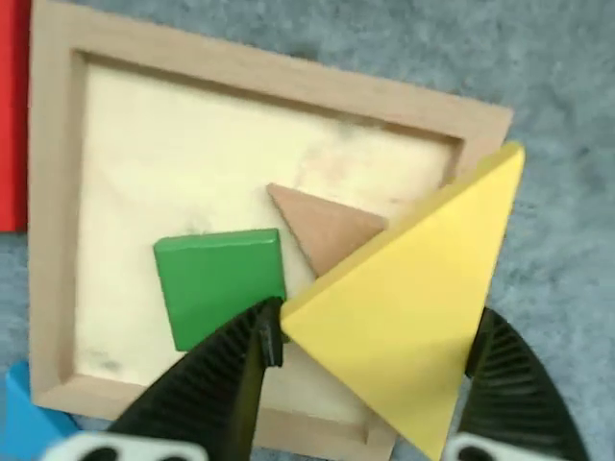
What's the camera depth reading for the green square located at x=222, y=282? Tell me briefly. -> Maybe 0.125 m.
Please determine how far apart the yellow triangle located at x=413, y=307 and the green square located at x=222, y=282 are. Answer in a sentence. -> That's roughly 0.055 m.
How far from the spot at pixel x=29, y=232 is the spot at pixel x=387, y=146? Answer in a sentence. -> It comes to 0.105 m.
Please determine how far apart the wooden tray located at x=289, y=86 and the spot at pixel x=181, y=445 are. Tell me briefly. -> Roughly 0.082 m in a straight line.
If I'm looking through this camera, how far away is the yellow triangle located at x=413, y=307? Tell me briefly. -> Somewhere near 0.104 m.
